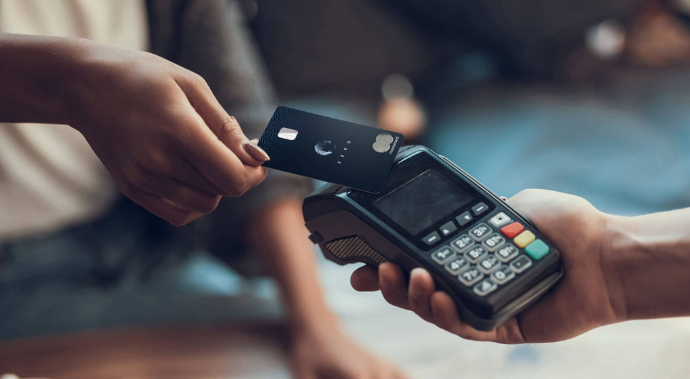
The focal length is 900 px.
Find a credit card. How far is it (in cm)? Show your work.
Position in the image: (329, 149)
Endpoints: (261, 136), (391, 162)
Apparent size = √((391 − 261)² + (162 − 136)²) = 133 px
Real size ≈ 8.1 cm
Distance = focal length × real size / apparent size = 900 × 8.1 / 133 = 54.8 cm
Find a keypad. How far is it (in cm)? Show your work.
Position in the image: (488, 253)
Endpoints: (432, 258), (549, 247)
Apparent size = √((549 − 432)² + (258 − 247)²) = 118 px
Real size ≈ 7.1 cm
Distance = focal length × real size / apparent size = 900 × 7.1 / 118 = 54.2 cm
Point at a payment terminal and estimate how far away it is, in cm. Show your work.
Position in the image: (438, 236)
Endpoints: (317, 191), (558, 278)
Apparent size = √((558 − 317)² + (278 − 191)²) = 256 px
Real size ≈ 15.7 cm
Distance = focal length × real size / apparent size = 900 × 15.7 / 256 = 55.2 cm
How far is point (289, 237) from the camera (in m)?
0.787
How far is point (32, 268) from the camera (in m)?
0.799
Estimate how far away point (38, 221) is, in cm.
80.5
